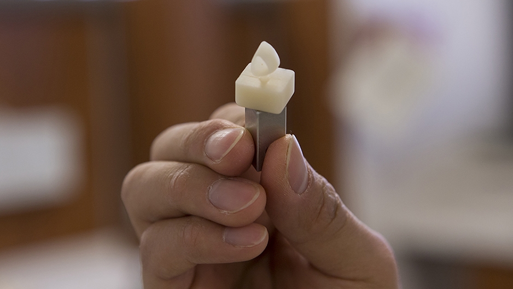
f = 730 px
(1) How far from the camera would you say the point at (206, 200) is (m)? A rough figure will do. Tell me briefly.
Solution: Close to 0.20 m.
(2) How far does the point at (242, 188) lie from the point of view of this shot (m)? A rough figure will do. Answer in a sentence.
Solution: The depth is 0.20 m.
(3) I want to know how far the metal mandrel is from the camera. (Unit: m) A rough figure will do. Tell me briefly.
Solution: About 0.19 m from the camera.
